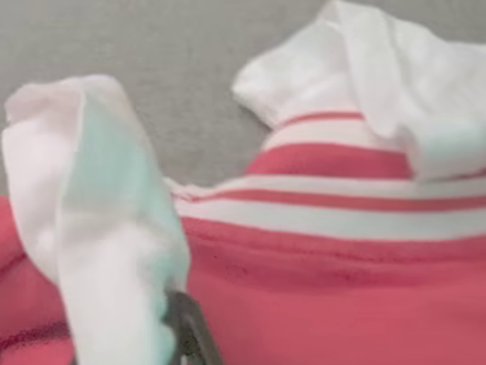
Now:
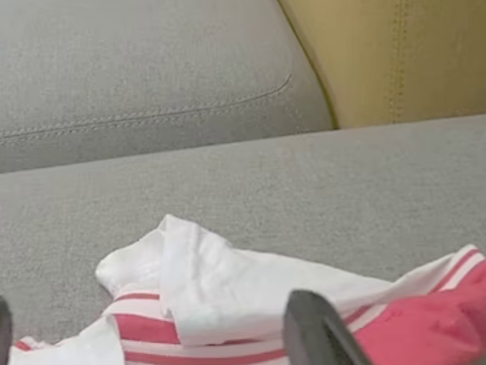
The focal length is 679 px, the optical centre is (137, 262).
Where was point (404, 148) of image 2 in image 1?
out of view
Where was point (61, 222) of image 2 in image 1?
[179, 19]
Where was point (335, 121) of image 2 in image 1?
out of view
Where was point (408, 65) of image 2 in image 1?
out of view
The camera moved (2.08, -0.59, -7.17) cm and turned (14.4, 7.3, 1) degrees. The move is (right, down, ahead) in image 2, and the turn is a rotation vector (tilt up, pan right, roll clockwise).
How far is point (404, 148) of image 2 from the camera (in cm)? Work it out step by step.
Match in image 1: out of view, so can't triangulate
Depth ≈ 38.9 cm
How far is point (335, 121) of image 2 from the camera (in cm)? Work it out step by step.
Match in image 1: out of view, so can't triangulate
Depth ≈ 63.5 cm
